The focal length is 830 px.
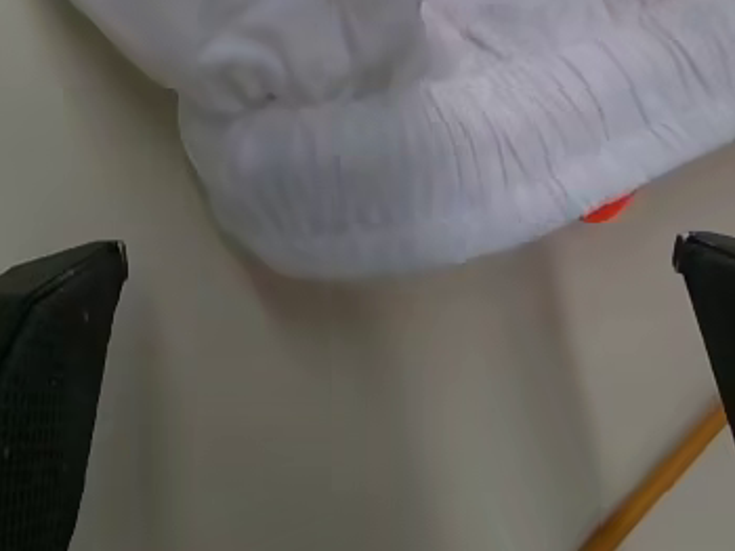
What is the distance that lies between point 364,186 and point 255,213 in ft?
0.052

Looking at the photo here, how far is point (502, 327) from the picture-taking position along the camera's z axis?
146mm

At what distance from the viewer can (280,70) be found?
105 millimetres

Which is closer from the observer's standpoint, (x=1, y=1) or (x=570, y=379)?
(x=1, y=1)

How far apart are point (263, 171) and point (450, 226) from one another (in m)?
0.031

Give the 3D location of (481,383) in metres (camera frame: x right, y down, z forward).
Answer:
(0.020, 0.018, 0.148)

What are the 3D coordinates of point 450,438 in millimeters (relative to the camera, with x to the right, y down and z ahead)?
(14, 28, 147)

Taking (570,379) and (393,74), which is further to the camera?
(570,379)

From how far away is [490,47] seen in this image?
4.79 inches

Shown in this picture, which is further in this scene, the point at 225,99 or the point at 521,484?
the point at 521,484

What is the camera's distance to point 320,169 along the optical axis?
113mm

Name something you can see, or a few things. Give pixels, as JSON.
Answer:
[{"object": "wire hanger", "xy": [633, 509]}]

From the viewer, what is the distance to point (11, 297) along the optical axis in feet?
0.245

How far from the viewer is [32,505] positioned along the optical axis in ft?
0.238

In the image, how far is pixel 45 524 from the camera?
2.96 inches

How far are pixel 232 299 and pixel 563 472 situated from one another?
0.075 meters

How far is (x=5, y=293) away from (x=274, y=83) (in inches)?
1.80

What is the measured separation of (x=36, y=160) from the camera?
0.368 ft
